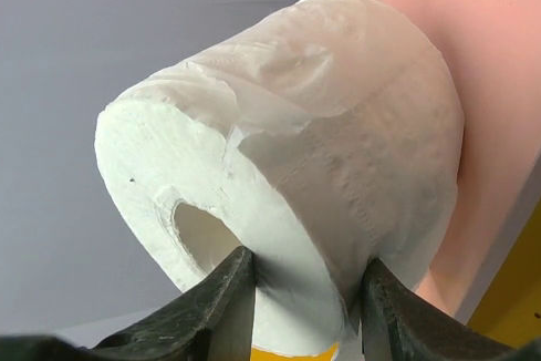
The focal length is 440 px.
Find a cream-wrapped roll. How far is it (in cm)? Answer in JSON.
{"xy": [301, 141], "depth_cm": 11.0}
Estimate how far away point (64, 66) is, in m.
0.423
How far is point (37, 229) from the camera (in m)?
0.529
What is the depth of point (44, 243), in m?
0.545
